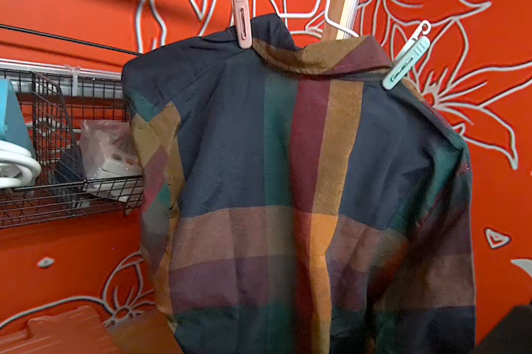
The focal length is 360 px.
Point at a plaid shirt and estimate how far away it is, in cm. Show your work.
Position in the image: (306, 218)
Edges: (157, 306), (442, 120)
Span in the image = √((442 − 157)² + (306 − 120)²) = 340 px
Real span ≈ 36.0 cm
Depth = focal length × real span ÷ span in the image = 360 × 36.0 ÷ 340 = 38.1 cm
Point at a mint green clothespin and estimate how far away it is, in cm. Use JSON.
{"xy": [417, 44], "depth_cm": 36.2}
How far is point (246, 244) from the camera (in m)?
0.40
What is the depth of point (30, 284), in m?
0.53
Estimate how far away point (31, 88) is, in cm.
41.6
